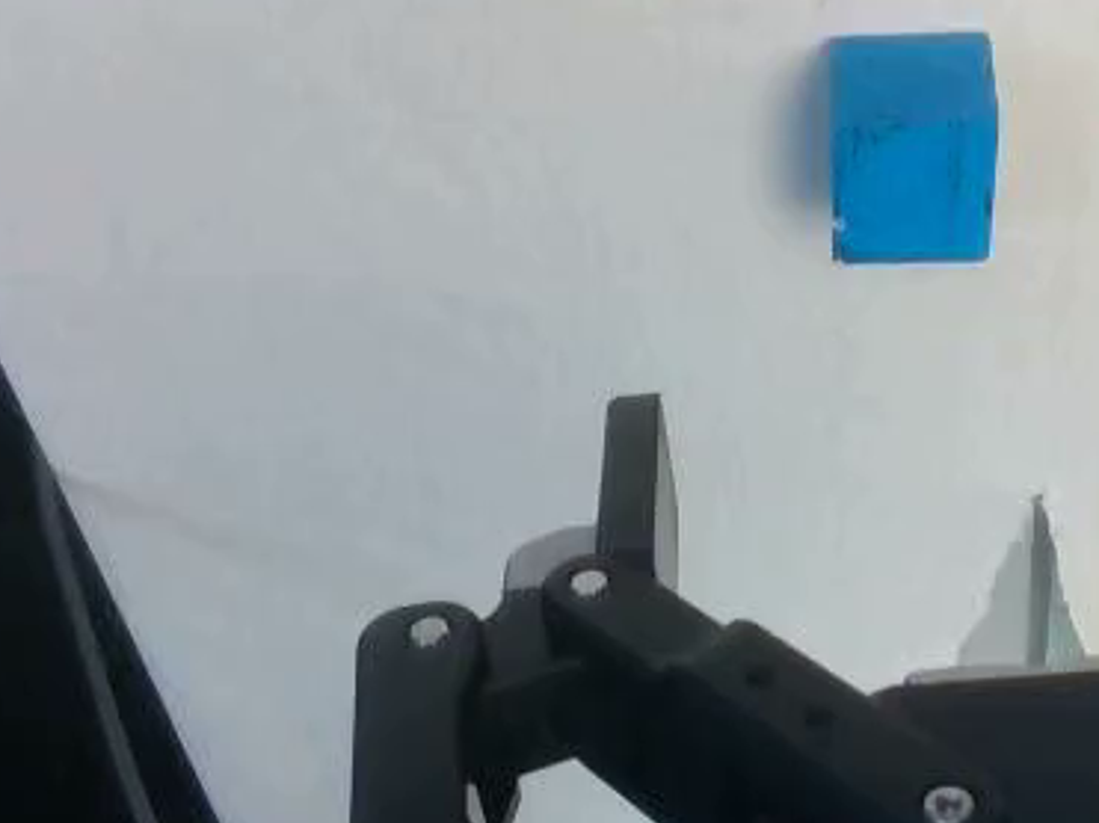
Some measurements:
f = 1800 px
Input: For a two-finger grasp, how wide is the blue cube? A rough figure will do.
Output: Approx. 5 cm.
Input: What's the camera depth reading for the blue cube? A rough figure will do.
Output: Approx. 53 cm.
